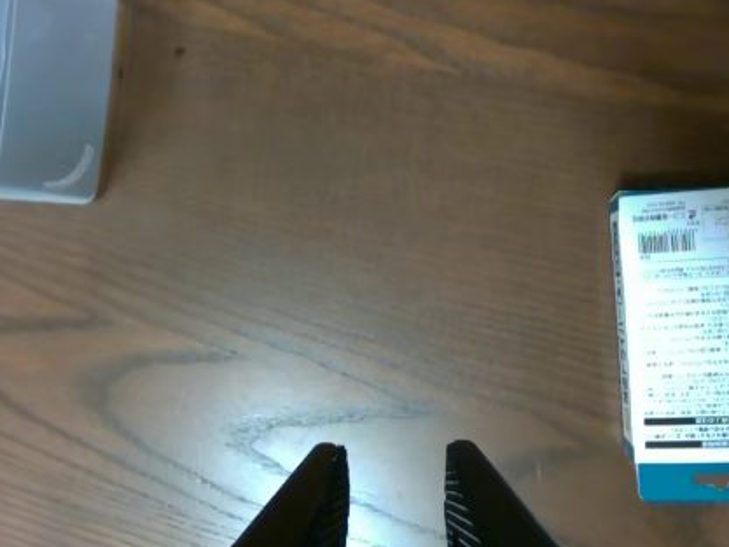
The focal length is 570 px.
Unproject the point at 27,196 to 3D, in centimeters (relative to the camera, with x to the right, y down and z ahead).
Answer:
(-17.3, -3.9, 29.6)

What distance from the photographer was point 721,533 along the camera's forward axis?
0.908ft

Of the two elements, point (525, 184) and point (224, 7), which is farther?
point (224, 7)

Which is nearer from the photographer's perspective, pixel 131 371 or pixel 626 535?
pixel 626 535

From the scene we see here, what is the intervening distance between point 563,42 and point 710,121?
85 millimetres

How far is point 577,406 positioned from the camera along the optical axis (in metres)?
0.29

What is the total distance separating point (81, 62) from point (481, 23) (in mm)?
219

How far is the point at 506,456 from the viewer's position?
0.975ft

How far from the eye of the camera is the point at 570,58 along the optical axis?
29.5cm

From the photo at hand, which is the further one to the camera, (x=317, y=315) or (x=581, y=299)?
(x=317, y=315)

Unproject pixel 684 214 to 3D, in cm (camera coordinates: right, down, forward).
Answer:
(15.2, -2.8, 26.3)

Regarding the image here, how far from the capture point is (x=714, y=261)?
0.26m

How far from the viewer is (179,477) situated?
329 millimetres

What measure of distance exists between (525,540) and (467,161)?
0.26 metres

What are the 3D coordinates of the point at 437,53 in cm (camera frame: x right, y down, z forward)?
(4.0, -12.0, 30.7)

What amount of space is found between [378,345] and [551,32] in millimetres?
191

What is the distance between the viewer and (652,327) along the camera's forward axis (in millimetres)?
265

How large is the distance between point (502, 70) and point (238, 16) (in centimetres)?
15.3

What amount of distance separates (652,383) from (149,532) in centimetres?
28.9

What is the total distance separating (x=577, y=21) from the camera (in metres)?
0.29

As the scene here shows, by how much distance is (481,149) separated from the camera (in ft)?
0.99
